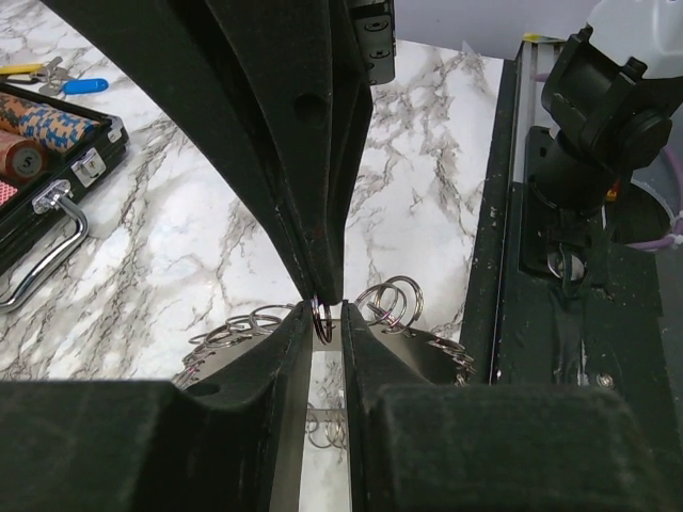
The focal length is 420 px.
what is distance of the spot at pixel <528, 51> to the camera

56.6 cm.

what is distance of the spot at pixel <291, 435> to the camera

9.4 cm.

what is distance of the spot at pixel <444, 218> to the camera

38.4 cm.

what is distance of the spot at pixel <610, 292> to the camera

34.1 cm.

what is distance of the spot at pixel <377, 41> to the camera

12.0 cm.

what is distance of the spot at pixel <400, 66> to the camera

52.9 cm.

